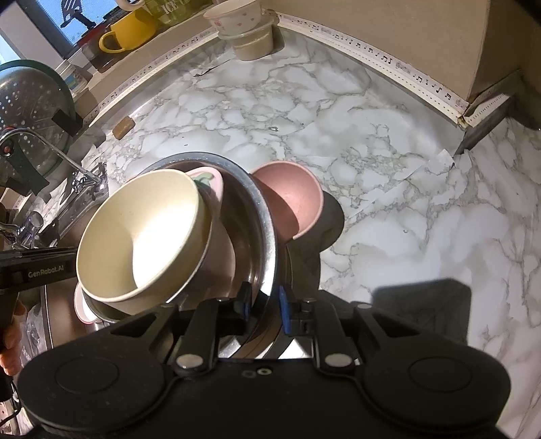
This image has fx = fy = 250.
**Question:** how far between the point at column 362, row 257 and the steel bowl at column 262, row 206
**Answer:** roughly 0.125 m

**Question:** Compare the depth of the steel bowl at column 262, row 206 and the cream bowl at column 145, row 236. Which is farther?
**Answer:** the cream bowl

**Question:** closer to camera: the point at column 146, row 50 or the pink handled bowl at column 290, row 196?
**Answer:** the pink handled bowl at column 290, row 196

**Question:** Who's closer to the camera, the point at column 418, row 173 or the point at column 145, row 86?
**Answer:** the point at column 418, row 173

